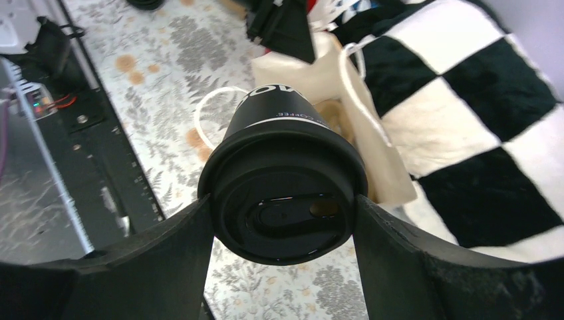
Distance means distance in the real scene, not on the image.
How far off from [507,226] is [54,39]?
0.769m

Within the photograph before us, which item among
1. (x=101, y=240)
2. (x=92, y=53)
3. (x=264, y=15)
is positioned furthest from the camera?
(x=92, y=53)

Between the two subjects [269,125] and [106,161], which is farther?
[106,161]

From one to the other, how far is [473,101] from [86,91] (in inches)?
27.72

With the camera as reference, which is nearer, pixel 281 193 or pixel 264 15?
pixel 281 193

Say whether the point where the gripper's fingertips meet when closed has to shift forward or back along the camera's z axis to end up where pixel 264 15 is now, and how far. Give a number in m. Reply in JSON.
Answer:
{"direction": "forward", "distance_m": 0.144}

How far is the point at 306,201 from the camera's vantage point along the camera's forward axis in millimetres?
135

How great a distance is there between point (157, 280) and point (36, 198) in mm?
576

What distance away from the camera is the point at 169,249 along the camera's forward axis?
0.292 feet

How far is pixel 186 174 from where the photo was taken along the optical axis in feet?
1.812

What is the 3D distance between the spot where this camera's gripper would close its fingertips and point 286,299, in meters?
0.440

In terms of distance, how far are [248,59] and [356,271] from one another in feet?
1.627

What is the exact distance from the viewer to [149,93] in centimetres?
58.0

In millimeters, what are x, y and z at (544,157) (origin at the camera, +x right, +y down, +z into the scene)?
(406, -9, 445)

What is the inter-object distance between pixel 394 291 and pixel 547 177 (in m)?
0.513

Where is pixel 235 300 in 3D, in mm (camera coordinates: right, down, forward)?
(-89, 244, 511)

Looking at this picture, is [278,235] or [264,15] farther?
[264,15]

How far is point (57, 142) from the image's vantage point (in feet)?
1.719

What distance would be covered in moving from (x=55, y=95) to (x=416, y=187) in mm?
696

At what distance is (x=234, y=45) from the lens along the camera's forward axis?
639 mm

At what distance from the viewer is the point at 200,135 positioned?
572 millimetres

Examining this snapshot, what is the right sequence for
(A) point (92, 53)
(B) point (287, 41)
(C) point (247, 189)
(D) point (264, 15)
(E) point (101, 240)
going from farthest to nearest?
1. (A) point (92, 53)
2. (E) point (101, 240)
3. (B) point (287, 41)
4. (D) point (264, 15)
5. (C) point (247, 189)

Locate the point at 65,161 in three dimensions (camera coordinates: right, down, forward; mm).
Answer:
(-400, -4, 518)

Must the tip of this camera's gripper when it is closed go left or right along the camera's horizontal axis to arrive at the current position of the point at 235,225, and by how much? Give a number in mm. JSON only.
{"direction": "left", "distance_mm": 23}

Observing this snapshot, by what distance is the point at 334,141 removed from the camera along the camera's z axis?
0.434 ft

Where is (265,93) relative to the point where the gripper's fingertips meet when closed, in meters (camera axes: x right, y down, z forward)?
(-0.012, -0.064, 0.040)

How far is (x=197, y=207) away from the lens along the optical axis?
0.120 metres
